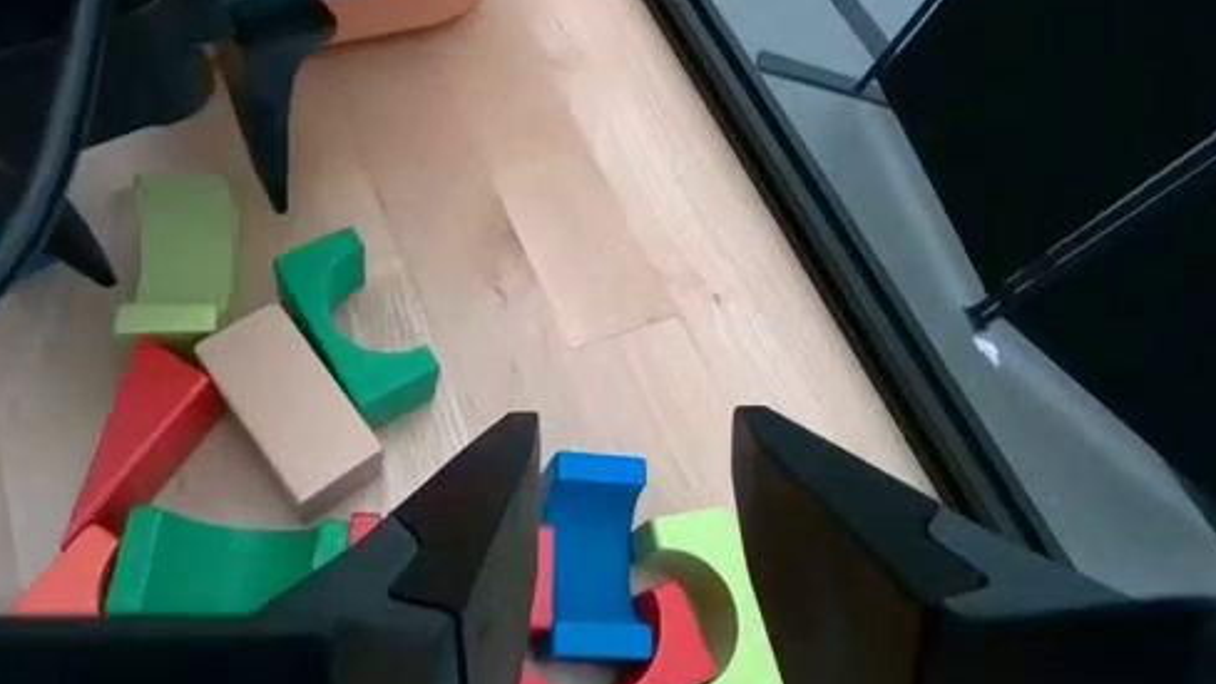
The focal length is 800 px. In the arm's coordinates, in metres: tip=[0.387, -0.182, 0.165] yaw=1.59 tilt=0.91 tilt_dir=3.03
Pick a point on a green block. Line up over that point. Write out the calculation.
Green block: pixel (389, 379)
Where the gripper would land: (491, 637)
Error right in the image ≈ -0.040 m
Error up in the image ≈ 0.072 m
Image right, in the arm's axes = (cos(yaw), sin(yaw)) = (cos(1.59), sin(1.59)) = (-0.019, 1.000)
Image up, in the arm's axes = (-sin(yaw), cos(yaw)) = (-1.000, -0.019)
Move = error right · image right + error up · image up = -0.040 · (-0.019, 1.000) + 0.072 · (-1.000, -0.019) = (-0.071, -0.041) m
New position = tip + move = (0.387, -0.182) + (-0.071, -0.041) = (0.316, -0.223) m
Length of the move = √((-0.071)² + (-0.041)²) = 0.082 m
Lined up to begin with (within 0.02 m)? 0.082 ≥ 0.02, so no
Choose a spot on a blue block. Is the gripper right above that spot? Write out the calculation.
Blue block: pixel (593, 481)
Where the gripper would land: (491, 637)
Error right in the image ≈ 0.026 m
Error up in the image ≈ 0.043 m
Image right, in the arm's axes = (cos(yaw), sin(yaw)) = (cos(1.59), sin(1.59)) = (-0.019, 1.000)
Image up, in the arm's axes = (-sin(yaw), cos(yaw)) = (-1.000, -0.019)
Move = error right · image right + error up · image up = 0.026 · (-0.019, 1.000) + 0.043 · (-1.000, -0.019) = (-0.043, 0.025) m
New position = tip + move = (0.387, -0.182) + (-0.043, 0.025) = (0.344, -0.157) m
Length of the move = √((-0.043)² + 0.025²) = 0.050 m
Lined up (within 0.02 m)? 0.050 ≥ 0.02, so no
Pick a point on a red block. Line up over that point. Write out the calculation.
Red block: pixel (167, 406)
Where the gripper would land: (491, 637)
Error right in the image ≈ -0.103 m
Error up in the image ≈ 0.055 m
Image right, in the arm's axes = (cos(yaw), sin(yaw)) = (cos(1.59), sin(1.59)) = (-0.019, 1.000)
Image up, in the arm's axes = (-sin(yaw), cos(yaw)) = (-1.000, -0.019)
Move = error right · image right + error up · image up = -0.103 · (-0.019, 1.000) + 0.055 · (-1.000, -0.019) = (-0.053, -0.104) m
New position = tip + move = (0.387, -0.182) + (-0.053, -0.104) = (0.334, -0.286) m
Length of the move = √((-0.053)² + (-0.104)²) = 0.117 m
Lined up to begin with (within 0.02 m)? 0.117 ≥ 0.02, so no
